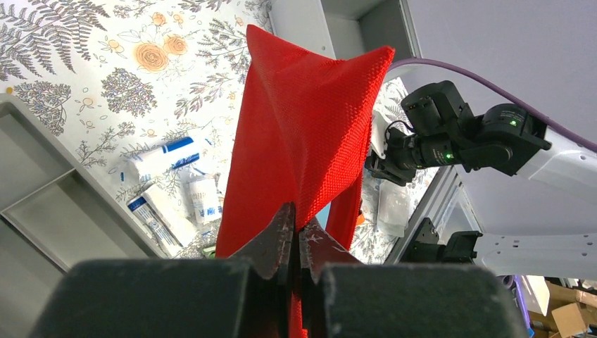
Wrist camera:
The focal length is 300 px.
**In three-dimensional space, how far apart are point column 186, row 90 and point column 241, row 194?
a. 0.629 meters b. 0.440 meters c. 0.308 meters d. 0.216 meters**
c

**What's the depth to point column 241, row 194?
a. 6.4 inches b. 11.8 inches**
a

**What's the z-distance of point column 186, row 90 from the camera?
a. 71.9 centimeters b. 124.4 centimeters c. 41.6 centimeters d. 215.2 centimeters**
c

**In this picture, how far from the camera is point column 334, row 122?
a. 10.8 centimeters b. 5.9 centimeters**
a

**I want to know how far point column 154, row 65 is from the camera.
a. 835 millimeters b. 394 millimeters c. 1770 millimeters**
b

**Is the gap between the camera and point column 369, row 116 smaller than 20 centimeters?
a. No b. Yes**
b

